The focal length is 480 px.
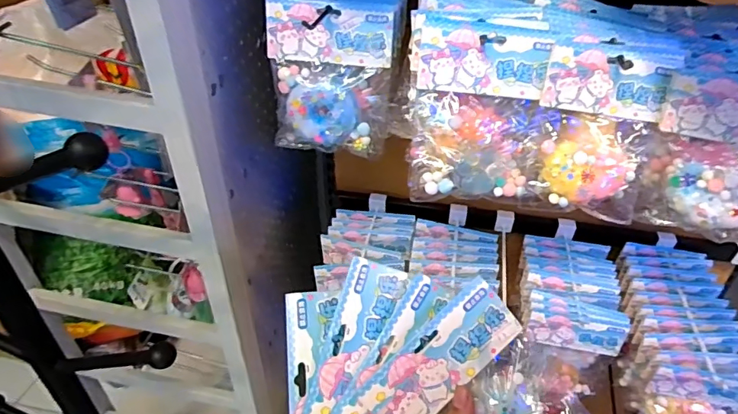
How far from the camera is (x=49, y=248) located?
977mm

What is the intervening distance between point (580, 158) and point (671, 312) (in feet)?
1.075

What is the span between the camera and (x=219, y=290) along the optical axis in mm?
602

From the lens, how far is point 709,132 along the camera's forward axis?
41.9cm

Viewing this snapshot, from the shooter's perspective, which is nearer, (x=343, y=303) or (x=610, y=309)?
(x=343, y=303)

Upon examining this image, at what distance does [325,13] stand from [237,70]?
0.627ft

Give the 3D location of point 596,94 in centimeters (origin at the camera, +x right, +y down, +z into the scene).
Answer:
(21.0, -10.4, 43.0)

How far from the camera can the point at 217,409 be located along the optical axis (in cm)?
111.9

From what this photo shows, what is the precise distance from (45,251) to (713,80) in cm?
110.1

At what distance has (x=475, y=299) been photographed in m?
0.366

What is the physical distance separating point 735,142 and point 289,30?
436 millimetres

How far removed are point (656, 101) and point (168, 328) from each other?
0.666 metres

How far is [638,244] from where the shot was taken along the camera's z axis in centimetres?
70.5

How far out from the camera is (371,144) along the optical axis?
1.779 ft

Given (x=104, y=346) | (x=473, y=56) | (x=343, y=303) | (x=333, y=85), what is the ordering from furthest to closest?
(x=104, y=346) > (x=333, y=85) > (x=473, y=56) > (x=343, y=303)

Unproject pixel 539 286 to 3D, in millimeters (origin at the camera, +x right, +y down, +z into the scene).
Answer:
(242, 112, 662)

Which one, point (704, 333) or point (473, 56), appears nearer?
point (473, 56)

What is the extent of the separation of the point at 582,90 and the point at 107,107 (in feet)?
1.444

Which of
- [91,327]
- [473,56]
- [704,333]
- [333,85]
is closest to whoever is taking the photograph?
[473,56]

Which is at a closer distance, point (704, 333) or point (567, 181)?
point (567, 181)

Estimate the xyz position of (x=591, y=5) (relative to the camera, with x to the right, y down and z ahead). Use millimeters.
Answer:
(240, -217, 503)

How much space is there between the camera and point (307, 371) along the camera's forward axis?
0.369 meters

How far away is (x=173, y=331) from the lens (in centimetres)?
70.3
